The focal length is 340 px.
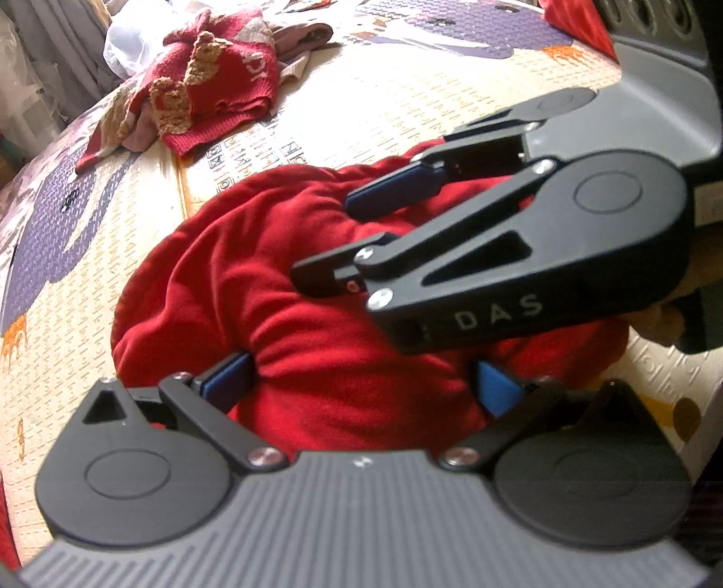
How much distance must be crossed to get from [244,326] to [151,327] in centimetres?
5.9

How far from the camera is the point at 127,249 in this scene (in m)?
0.281

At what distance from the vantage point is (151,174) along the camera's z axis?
13.76 inches

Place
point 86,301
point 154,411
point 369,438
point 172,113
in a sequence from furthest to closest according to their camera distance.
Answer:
point 172,113 → point 86,301 → point 369,438 → point 154,411

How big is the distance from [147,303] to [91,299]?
17.0 cm

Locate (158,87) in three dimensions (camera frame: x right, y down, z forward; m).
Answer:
(-0.291, -0.274, 0.355)

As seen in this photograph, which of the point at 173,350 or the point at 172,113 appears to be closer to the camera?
the point at 173,350

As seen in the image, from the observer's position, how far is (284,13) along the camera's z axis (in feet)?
2.614

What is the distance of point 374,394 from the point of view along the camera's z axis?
0.423ft

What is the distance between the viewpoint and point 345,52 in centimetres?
42.7

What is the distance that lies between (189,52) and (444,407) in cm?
57.4

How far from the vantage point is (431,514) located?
0.046 metres

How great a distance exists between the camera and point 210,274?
6.15 inches

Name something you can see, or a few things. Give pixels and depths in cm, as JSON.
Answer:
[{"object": "patterned play mat", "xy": [90, 294], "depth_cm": 26.0}, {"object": "bunched red garment", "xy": [316, 317], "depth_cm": 14.0}]

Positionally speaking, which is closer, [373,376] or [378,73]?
[373,376]

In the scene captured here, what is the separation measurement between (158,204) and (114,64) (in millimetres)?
1131

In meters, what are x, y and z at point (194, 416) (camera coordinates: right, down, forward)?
(-0.044, 0.036, 0.075)

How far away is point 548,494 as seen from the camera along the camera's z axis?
4.5 cm
